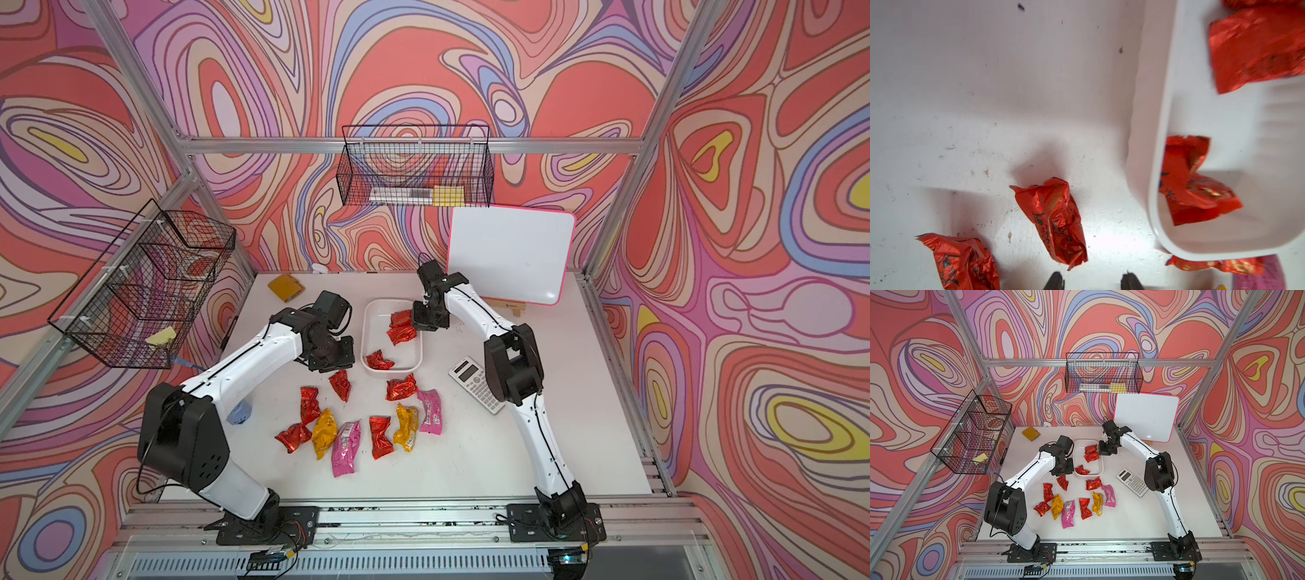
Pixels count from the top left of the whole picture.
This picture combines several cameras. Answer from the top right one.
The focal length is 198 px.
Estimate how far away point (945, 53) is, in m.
0.157
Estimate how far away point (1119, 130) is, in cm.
18.4
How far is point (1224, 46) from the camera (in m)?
0.167
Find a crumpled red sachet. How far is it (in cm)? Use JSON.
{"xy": [1053, 221], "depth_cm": 16.2}
